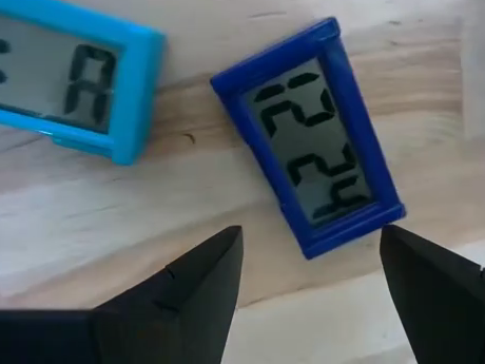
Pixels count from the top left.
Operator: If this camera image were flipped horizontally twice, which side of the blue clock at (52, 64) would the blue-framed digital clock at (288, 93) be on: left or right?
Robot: right
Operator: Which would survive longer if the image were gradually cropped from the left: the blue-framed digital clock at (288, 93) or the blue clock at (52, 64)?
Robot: the blue-framed digital clock
